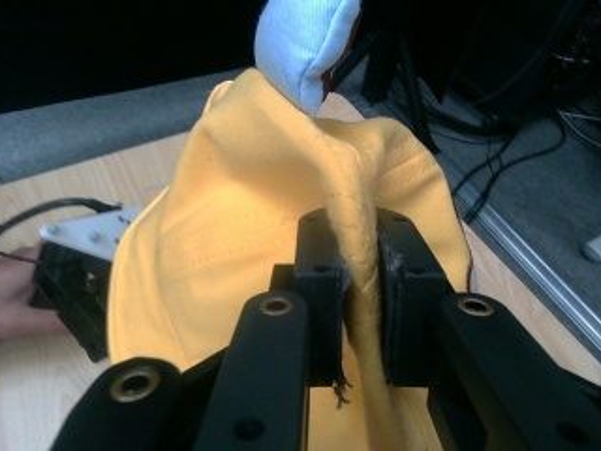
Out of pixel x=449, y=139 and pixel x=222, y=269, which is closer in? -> Pixel x=222, y=269.
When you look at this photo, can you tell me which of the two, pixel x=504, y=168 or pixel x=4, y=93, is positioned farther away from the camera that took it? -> Pixel x=504, y=168.
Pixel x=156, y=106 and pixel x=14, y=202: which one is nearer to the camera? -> Pixel x=14, y=202.
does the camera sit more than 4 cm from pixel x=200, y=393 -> Yes.
